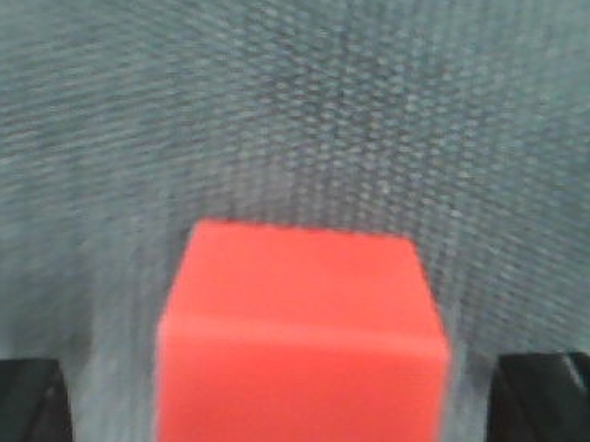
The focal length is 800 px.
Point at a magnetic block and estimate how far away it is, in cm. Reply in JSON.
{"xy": [303, 347], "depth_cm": 8.5}
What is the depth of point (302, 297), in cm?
9.2
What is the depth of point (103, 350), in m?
0.117
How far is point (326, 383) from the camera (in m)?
0.086
